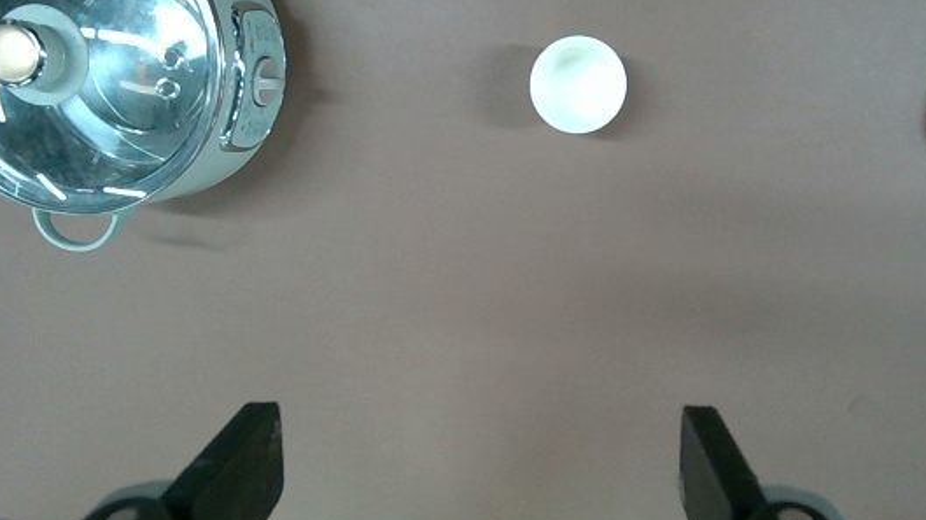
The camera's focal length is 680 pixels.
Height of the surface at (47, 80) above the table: 18 cm
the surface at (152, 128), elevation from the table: 6 cm
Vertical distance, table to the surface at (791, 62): 0 cm
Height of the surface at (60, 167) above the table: 11 cm
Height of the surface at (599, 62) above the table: 8 cm
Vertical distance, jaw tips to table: 48 cm
